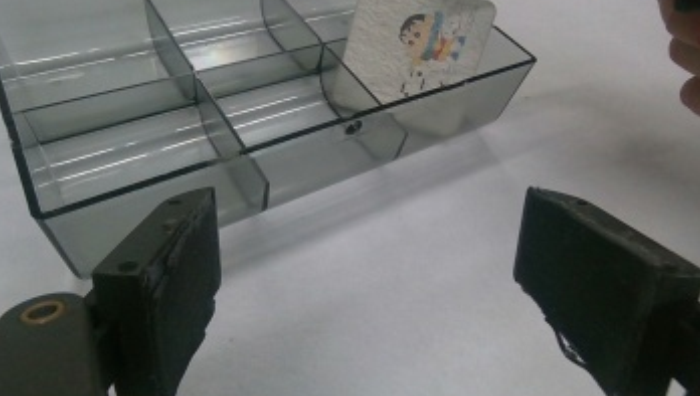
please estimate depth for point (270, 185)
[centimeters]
14.1 cm or so.
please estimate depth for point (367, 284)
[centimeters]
15.4 cm or so.
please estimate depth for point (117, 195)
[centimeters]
10.4 cm or so.
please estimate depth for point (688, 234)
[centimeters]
20.3 cm or so.
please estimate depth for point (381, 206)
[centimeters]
17.7 cm or so.
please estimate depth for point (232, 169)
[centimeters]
12.3 cm or so.
